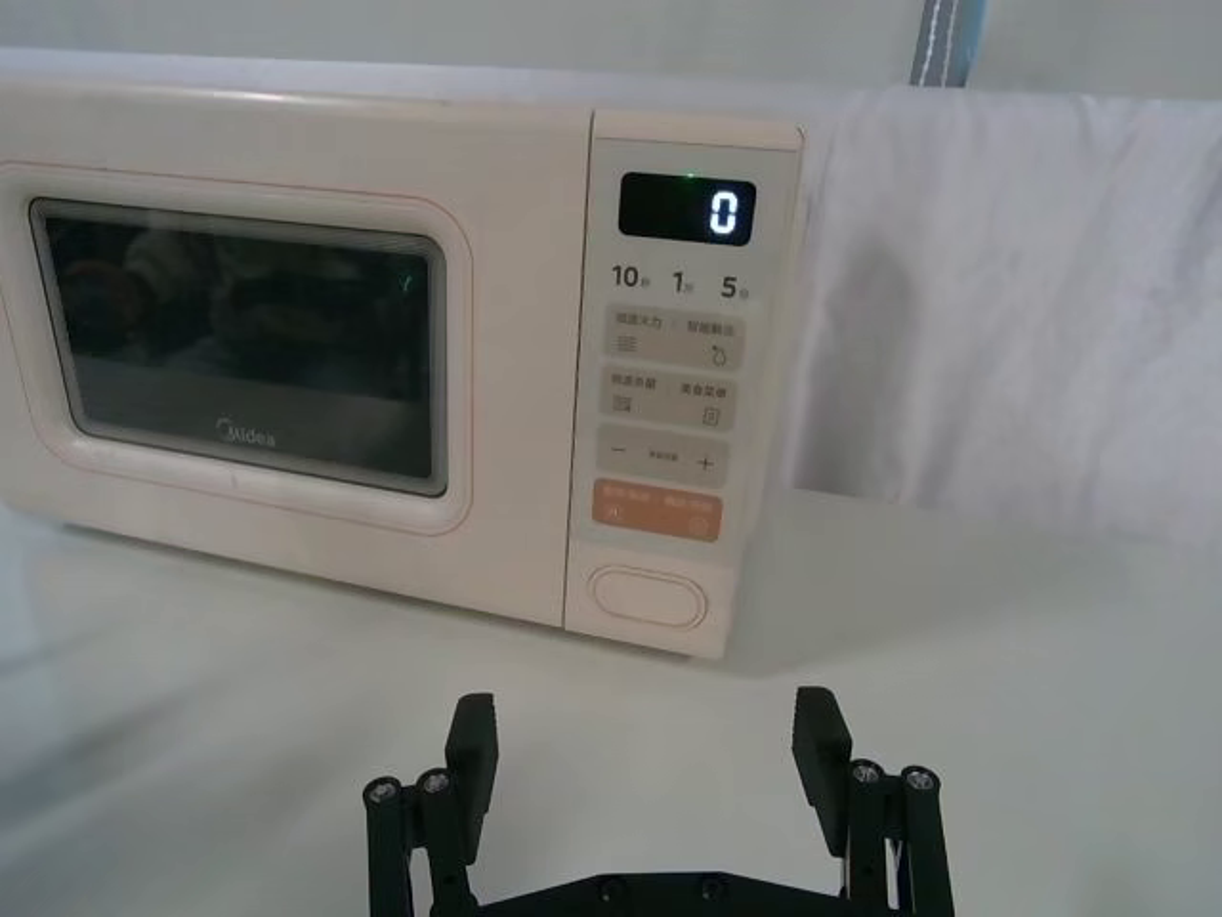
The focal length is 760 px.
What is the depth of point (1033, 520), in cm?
63.8
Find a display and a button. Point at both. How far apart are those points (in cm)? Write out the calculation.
Display: pixel (690, 209), depth ~ 29.3 cm
Button: pixel (669, 600), depth ~ 35.9 cm
Gap across the image ~ 16.4 cm
Depth gap = 35.9 - 29.3 = 6.6 cm
Distance = sqrt(gap across the image**2 + depth gap**2) = sqrt(16.4**2 + 6.6**2) = 17.7 cm
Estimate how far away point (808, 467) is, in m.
0.68
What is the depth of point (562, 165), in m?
0.30
